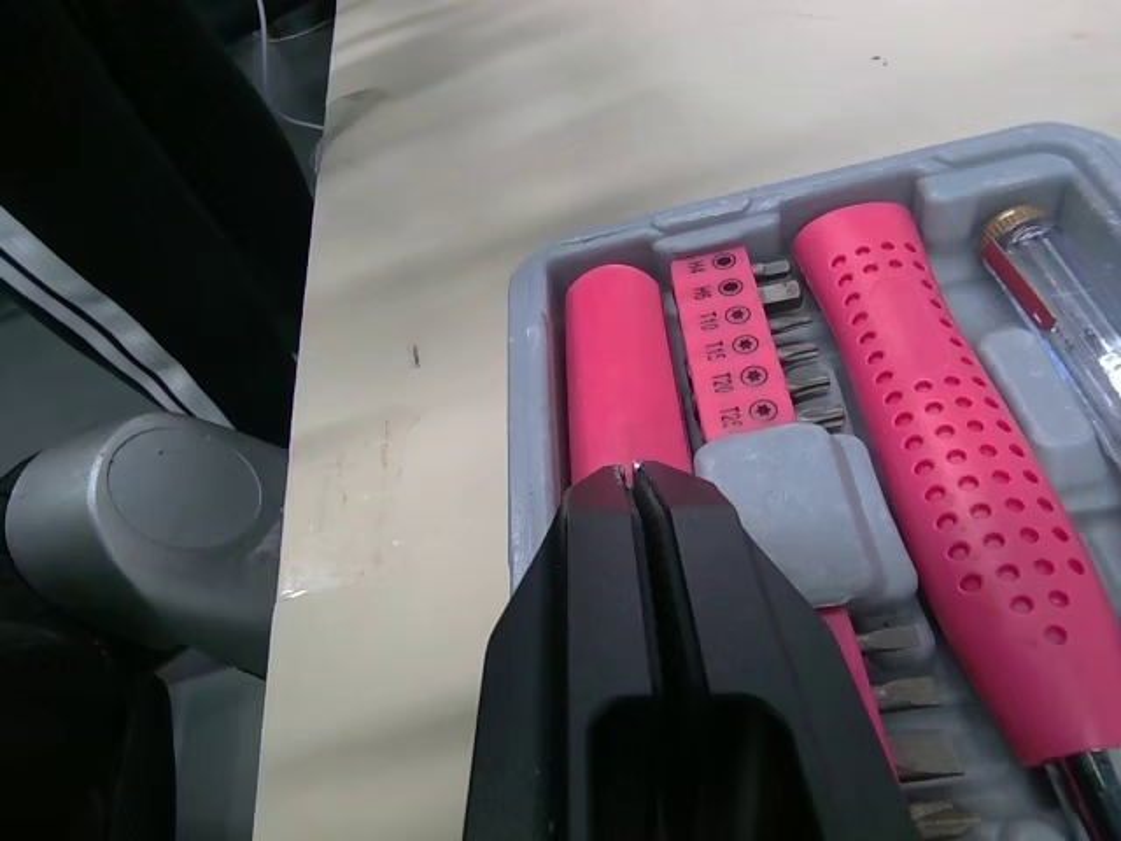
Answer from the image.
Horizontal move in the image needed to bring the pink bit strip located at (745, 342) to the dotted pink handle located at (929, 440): right.
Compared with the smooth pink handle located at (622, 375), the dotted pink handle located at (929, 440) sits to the right in the photo.
